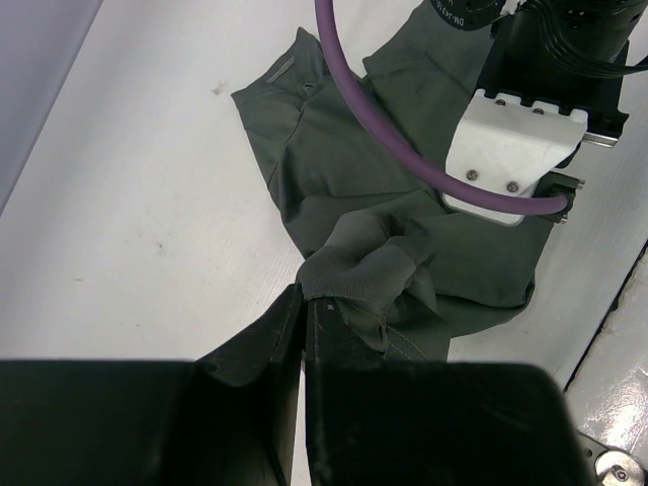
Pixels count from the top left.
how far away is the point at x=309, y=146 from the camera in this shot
15.4 inches.
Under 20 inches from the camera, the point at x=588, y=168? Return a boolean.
True
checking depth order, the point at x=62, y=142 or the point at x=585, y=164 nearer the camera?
The point at x=585, y=164.
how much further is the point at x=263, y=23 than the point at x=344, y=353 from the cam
14.2 inches.
